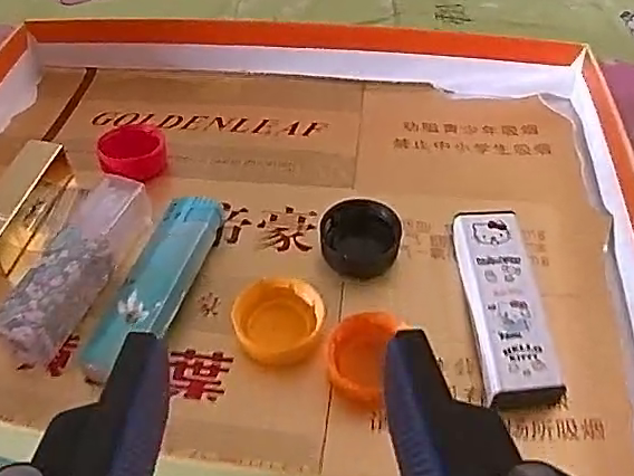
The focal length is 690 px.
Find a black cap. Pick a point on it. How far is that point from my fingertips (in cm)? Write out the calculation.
Where the fingertips would meet: at (288, 361), depth ≈ 12.9 cm
Black cap: at (362, 237), depth ≈ 25.5 cm
Forward = object depth - fingertip depth = 25.5 - 12.9 = 12.6 cm
Right of the fingertips ≈ 2.9 cm
Down from the fingertips ≈ -1.2 cm
Straight-line distance = sqrt(forward^2 + right^2 + down^2) = sqrt(12.6^2 + 2.9^2 + (-1.2)^2) = 13.0 cm
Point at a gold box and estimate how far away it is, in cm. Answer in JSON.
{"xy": [16, 207], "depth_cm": 26.1}
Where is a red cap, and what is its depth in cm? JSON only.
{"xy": [133, 153], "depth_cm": 30.4}
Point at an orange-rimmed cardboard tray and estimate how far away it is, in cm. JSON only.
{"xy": [586, 212], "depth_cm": 26.9}
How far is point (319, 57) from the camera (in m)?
0.345
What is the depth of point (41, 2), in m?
0.450
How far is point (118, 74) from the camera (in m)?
0.366
